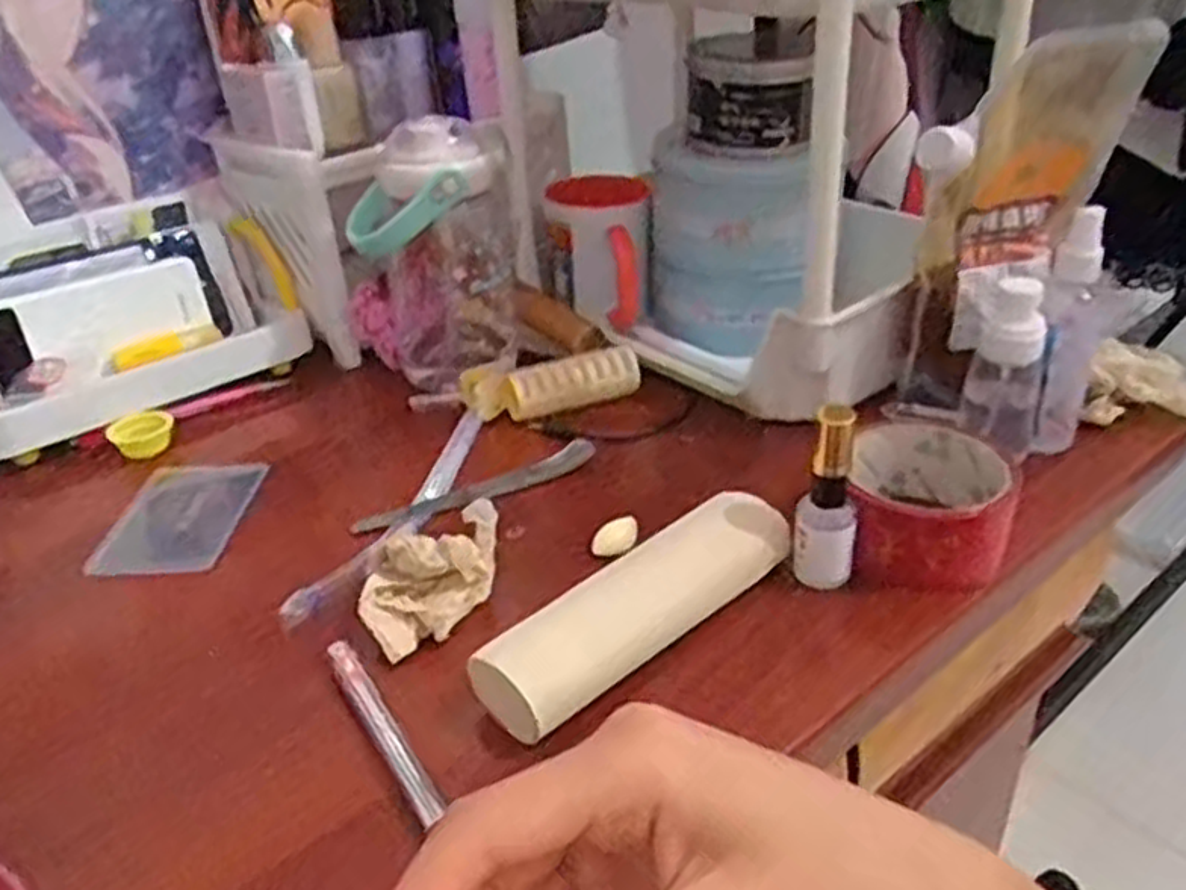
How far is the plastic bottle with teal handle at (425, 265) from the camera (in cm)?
66.3
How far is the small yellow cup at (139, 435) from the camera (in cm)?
62.5
